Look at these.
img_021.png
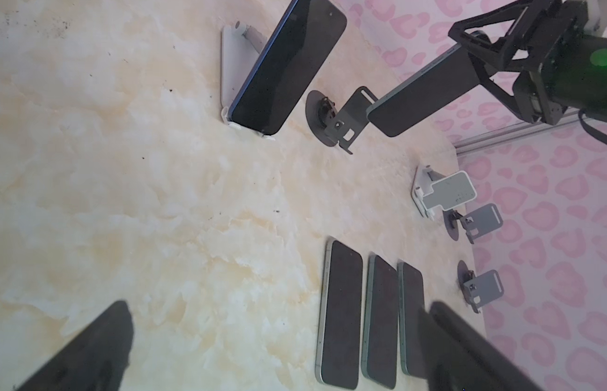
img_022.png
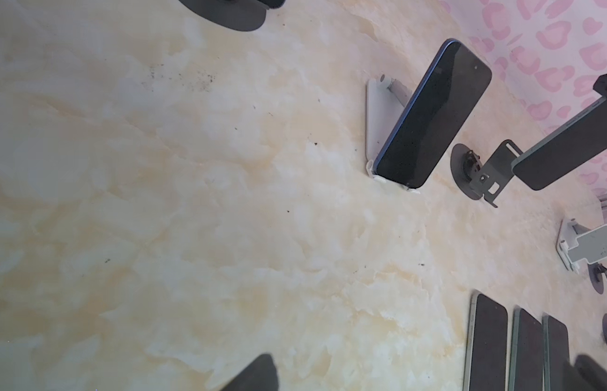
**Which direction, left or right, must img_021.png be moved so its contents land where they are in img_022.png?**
right

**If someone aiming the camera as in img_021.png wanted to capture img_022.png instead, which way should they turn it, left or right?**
left

